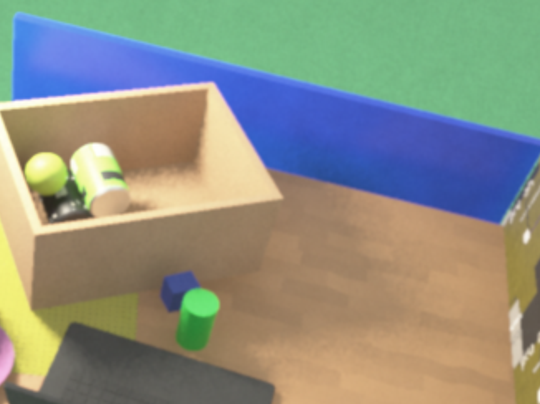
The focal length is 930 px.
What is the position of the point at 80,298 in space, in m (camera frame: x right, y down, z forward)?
(-0.299, 0.151, 1.447)

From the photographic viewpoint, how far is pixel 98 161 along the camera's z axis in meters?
1.518

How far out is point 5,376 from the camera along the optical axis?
4.232 feet

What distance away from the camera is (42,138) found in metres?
1.569

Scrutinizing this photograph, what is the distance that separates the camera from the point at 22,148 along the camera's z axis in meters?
1.565

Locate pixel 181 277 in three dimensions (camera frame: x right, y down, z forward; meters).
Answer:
(-0.141, 0.119, 1.479)

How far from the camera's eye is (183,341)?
4.677ft

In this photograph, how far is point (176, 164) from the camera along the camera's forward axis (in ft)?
5.729

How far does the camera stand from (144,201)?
1655mm

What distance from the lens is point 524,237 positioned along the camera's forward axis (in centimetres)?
169.9

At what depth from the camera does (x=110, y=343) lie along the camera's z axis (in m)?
1.391
